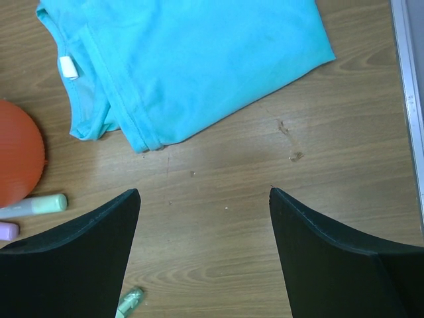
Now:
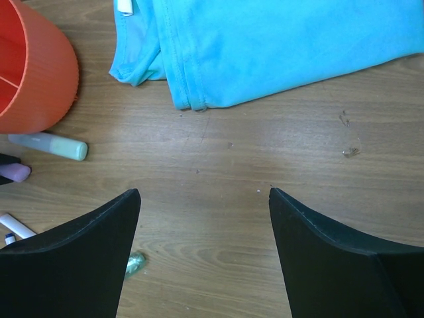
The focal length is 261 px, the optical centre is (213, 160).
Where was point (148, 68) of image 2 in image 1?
[103, 122]
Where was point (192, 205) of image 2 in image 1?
[173, 234]
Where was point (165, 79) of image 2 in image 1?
[121, 129]
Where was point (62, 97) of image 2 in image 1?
[32, 166]
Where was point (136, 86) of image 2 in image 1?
[98, 139]
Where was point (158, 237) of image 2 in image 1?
[150, 269]
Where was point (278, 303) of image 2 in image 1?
[267, 301]
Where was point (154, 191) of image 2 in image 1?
[136, 229]
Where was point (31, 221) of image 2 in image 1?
hidden
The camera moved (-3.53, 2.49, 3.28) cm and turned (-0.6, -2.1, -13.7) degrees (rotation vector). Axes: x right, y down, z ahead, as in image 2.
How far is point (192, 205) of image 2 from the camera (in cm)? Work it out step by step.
In image 1: (173, 234)
Lens distortion: small
With the camera's turn undone = (173, 234) rotated by (0.6, 2.1, 13.7) degrees = (167, 220)
Parallax in x = 167 - 192 = -25 px
Pixels from centre = 167 - 213 = -46 px
Depth = (focal length × move right - pixels from centre × move ahead) / parallax = (261 × (-3.53) - (-46) × 3.28) / (-25) = (-921.33 - (-150.88)) / (-25) = -770.45 / (-25) = 30.8 cm
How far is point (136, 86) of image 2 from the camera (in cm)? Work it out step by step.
In image 1: (98, 139)
Lens distortion: small
With the camera's turn undone = (98, 139) rotated by (0.6, 2.1, 13.7) degrees = (117, 111)
Parallax in y = 111 - 86 = 25 px
Pixels from centre = 111 - 160 = -49 px
Depth = (focal length × move down - pixels from centre × move ahead) / parallax = (261 × 2.49 - (-49) × 3.28) / 25 = (649.89 - (-160.72)) / 25 = 810.61 / 25 = 32.4 cm
